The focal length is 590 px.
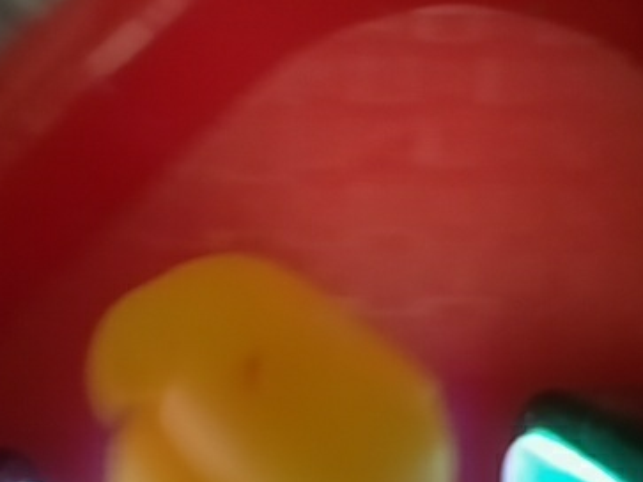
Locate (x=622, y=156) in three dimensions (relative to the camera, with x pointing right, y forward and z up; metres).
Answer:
(0.045, 0.088, 0.013)

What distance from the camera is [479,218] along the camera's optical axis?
0.09 meters

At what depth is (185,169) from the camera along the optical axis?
0.276 feet

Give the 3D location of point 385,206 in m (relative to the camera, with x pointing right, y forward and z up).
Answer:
(0.009, 0.085, 0.005)

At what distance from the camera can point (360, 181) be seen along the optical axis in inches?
3.36

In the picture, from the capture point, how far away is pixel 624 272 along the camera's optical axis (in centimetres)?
8.7

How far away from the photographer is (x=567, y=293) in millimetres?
86

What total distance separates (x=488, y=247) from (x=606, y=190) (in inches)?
0.78

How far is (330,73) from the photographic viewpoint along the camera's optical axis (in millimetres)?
86

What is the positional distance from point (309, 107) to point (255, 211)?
17 millimetres

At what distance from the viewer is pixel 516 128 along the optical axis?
87 millimetres

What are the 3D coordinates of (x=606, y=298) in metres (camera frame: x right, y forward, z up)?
(0.042, 0.087, -0.008)

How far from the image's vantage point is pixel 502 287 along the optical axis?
0.09 metres

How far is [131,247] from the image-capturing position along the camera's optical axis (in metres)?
0.08

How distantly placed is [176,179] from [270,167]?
0.01 metres

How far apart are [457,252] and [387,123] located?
21mm
